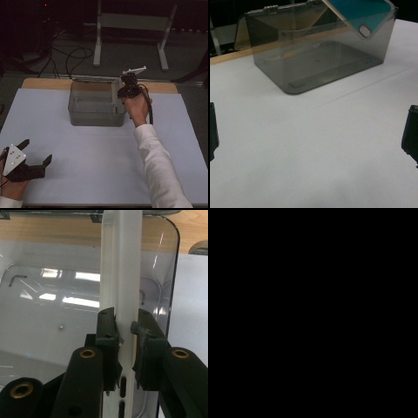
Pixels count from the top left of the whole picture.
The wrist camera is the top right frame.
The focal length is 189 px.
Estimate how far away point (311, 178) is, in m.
0.18
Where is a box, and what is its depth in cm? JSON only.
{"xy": [317, 65], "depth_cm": 28.6}
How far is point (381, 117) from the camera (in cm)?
24.7
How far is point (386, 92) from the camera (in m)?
0.29
